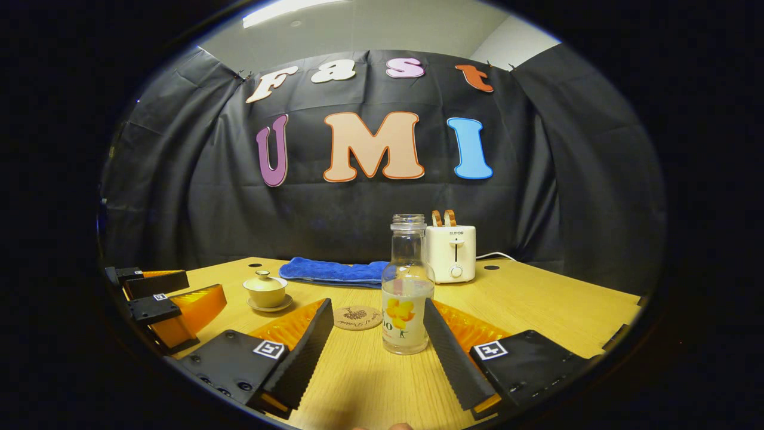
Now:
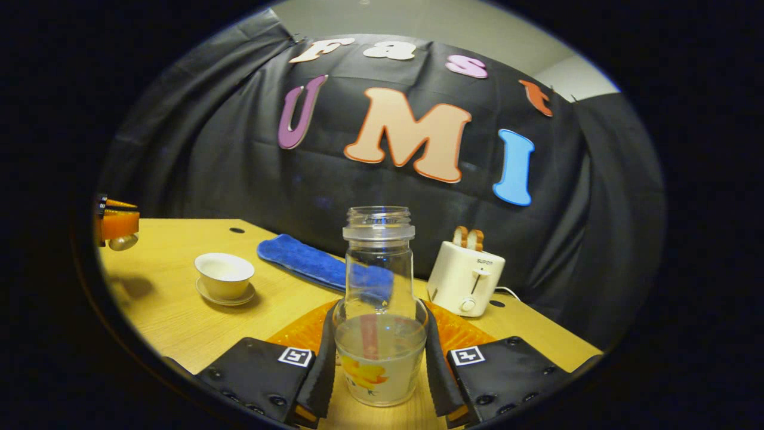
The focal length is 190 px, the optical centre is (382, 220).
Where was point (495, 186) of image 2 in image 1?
[456, 169]
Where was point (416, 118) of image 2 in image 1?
[373, 132]
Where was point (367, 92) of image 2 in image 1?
[326, 120]
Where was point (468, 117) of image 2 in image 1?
[416, 117]
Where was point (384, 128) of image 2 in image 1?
[349, 148]
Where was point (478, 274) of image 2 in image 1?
[454, 244]
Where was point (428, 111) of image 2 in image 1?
[381, 123]
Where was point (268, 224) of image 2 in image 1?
[278, 254]
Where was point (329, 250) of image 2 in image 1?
[335, 260]
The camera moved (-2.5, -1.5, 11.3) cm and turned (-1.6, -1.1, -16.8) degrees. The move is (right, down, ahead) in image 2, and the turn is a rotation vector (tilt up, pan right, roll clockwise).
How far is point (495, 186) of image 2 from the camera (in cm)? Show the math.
Match in image 1: (456, 169)
Lens distortion: too large to triangulate
Depth ≈ 53.3 cm
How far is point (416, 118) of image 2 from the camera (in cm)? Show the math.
Match in image 1: (373, 132)
Lens distortion: too large to triangulate
Depth ≈ 53.7 cm
